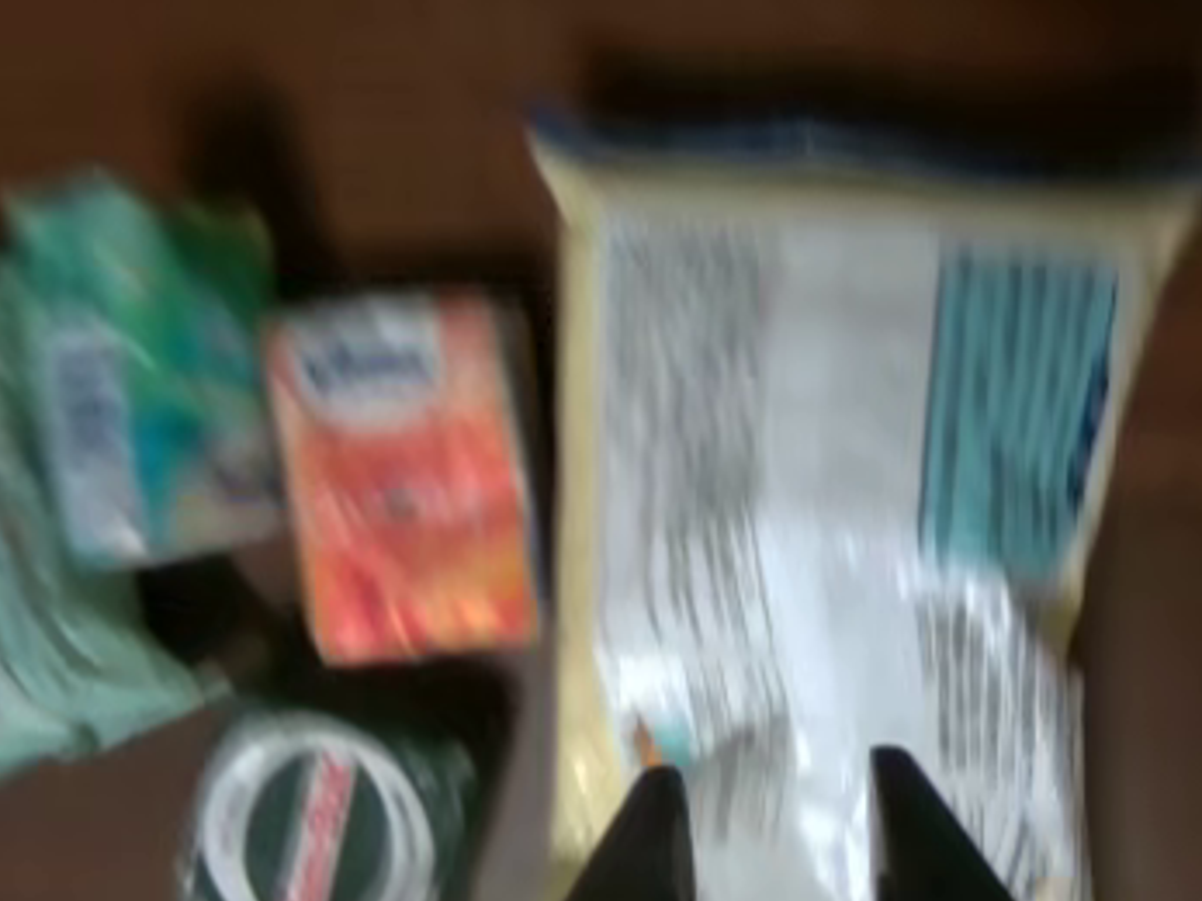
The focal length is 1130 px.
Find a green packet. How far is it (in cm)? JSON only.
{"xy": [147, 275], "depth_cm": 22.0}
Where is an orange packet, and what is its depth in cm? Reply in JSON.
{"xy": [393, 375], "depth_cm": 23.6}
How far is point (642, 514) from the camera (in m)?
0.218
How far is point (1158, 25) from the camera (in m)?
0.238
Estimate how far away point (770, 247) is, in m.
0.208
